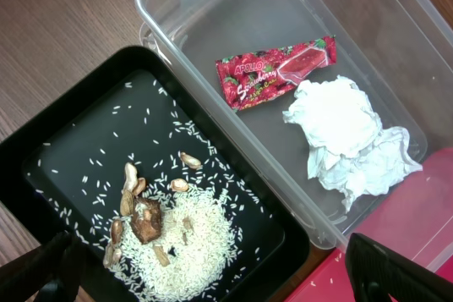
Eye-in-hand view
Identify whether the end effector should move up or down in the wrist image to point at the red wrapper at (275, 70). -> up
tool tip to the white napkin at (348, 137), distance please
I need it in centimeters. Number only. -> 24.3
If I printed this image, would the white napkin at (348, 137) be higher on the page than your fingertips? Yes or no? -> yes
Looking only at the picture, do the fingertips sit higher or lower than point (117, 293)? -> higher
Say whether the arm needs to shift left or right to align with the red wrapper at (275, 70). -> right
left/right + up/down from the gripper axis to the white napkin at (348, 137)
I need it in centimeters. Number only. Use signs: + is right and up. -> (14.1, -4.2)
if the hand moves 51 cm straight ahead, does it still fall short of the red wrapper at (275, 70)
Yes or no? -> no
